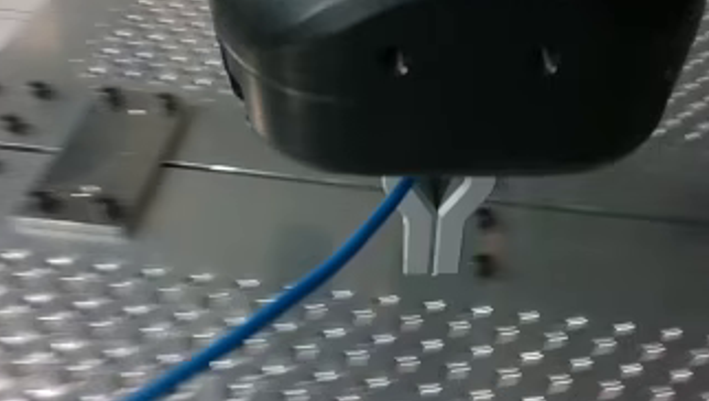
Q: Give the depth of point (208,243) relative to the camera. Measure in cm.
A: ~30.0 centimeters
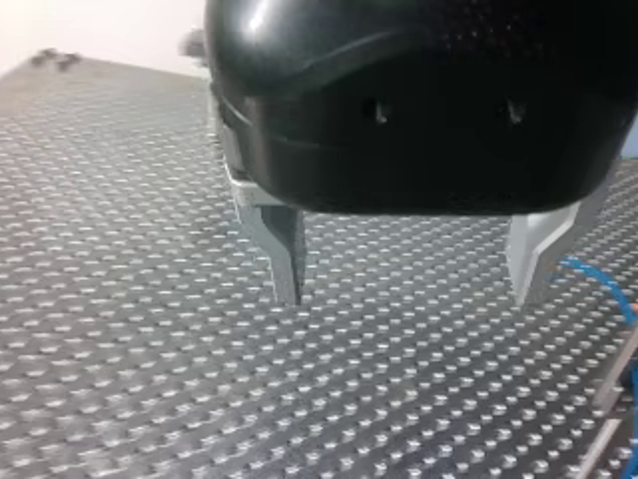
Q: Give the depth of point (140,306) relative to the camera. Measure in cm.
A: ~43.6 centimeters
